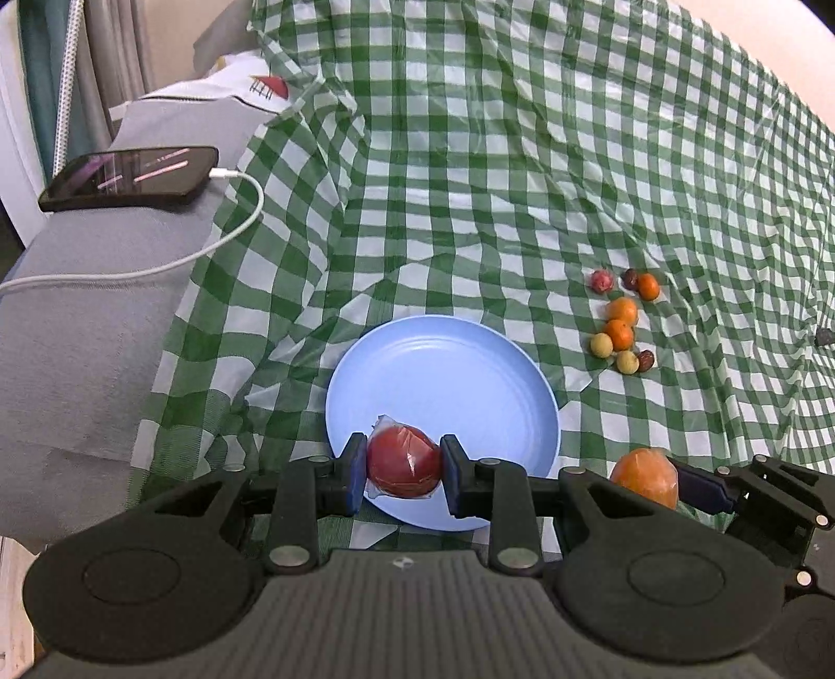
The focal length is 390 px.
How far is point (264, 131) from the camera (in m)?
0.347
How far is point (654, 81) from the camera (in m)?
0.464
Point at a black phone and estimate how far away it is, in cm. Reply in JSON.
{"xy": [146, 177], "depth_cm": 22.8}
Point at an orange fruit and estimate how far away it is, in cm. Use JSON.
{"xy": [619, 331], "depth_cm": 39.5}
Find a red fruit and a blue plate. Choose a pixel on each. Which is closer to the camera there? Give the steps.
Red fruit: at (601, 281), depth: about 44.9 cm
Blue plate: at (442, 375), depth: about 35.4 cm
Compare the depths: 35.4 < 44.9
Closer to the camera: blue plate
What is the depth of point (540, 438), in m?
0.318
